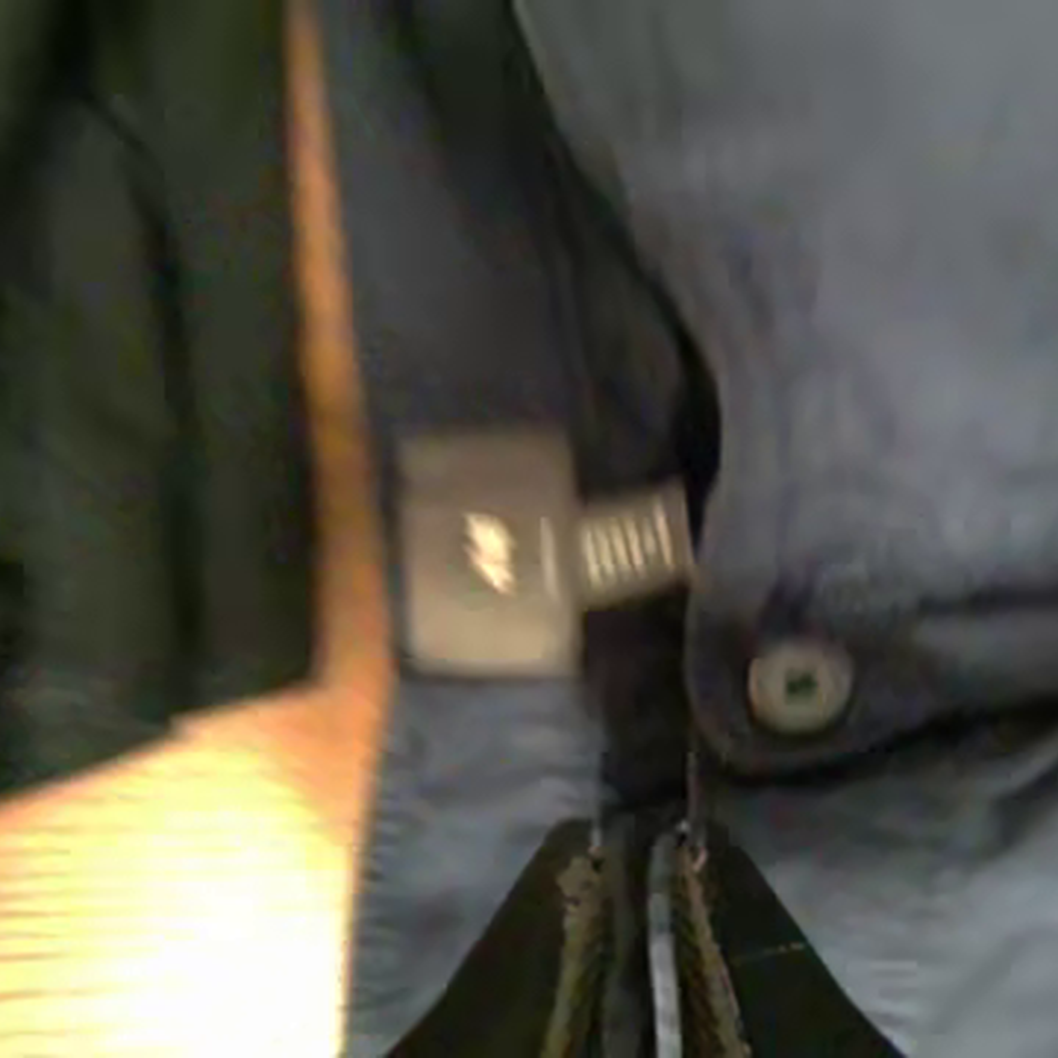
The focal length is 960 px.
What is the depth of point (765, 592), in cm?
16.7
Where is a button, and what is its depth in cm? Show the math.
Location: (800, 671)
Endpoints: (750, 687), (850, 687)
Size in pixels = 850 - 750 = 100 px
True size: about 1.8 cm
Depth = focal length * true size / size in pixels = 960 * 1.8 / 100 = 17.3 cm
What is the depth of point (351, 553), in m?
0.167
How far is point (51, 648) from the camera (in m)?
0.141
